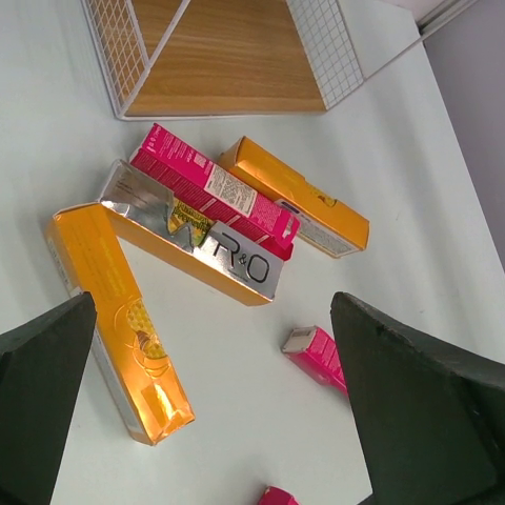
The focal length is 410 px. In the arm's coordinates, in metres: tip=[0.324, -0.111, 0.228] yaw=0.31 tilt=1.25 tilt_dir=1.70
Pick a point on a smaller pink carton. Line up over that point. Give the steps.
Smaller pink carton: pixel (309, 347)
Going straight down, the gripper lands at: (83, 353)
Error right in the image ≈ 0.212 m
Error up in the image ≈ 0.012 m
Image right, in the arm's axes = (cos(yaw), sin(yaw)) = (cos(0.31), sin(0.31)) = (0.952, 0.305)
Image up, in the arm's axes = (-sin(yaw), cos(yaw)) = (-0.305, 0.952)
Move = error right * image right + error up * image up = 0.212 * (0.952, 0.305) + 0.012 * (-0.305, 0.952) = (0.198, 0.076) m
New position = tip + move = (0.324, -0.111) + (0.198, 0.076) = (0.522, -0.035) m
Distance to move = sqrt(0.198^2 + 0.076^2) = 0.212 m
Lined up before moving (within 0.02 m)? 0.212 >= 0.02, so no
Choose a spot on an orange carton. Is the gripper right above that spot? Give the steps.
Orange carton: pixel (134, 362)
Going straight down, the gripper lands at: (83, 353)
Error right in the image ≈ 0.029 m
Error up in the image ≈ -0.008 m
Image right, in the arm's axes = (cos(yaw), sin(yaw)) = (cos(0.31), sin(0.31)) = (0.952, 0.305)
Image up, in the arm's axes = (-sin(yaw), cos(yaw)) = (-0.305, 0.952)
Move = error right * image right + error up * image up = 0.029 * (0.952, 0.305) + (-0.008) * (-0.305, 0.952) = (0.030, 0.001) m
New position = tip + move = (0.324, -0.111) + (0.030, 0.001) = (0.354, -0.110) m
Distance to move = sqrt(0.030^2 + 0.001^2) = 0.030 m
Lined up (within 0.02 m)? 0.030 >= 0.02, so no
